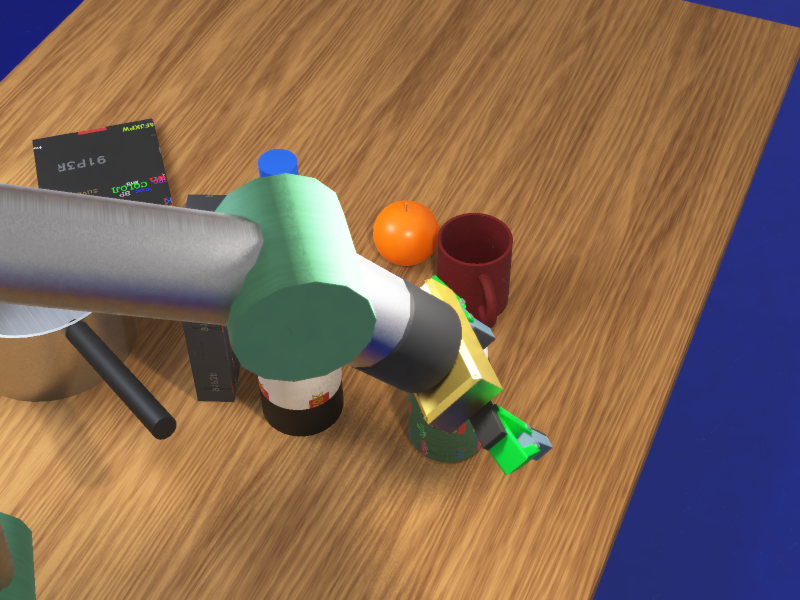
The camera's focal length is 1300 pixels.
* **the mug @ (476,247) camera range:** 4 feet
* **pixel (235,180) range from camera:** 5 feet
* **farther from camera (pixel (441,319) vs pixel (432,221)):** pixel (432,221)
